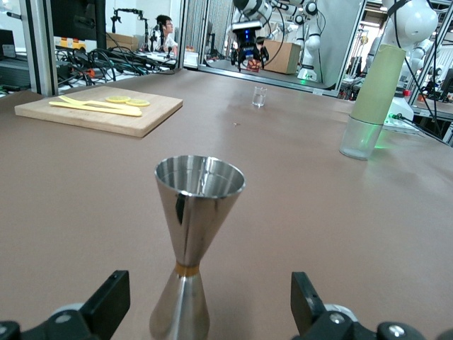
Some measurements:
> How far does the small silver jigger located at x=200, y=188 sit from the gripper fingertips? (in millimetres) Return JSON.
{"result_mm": 54}
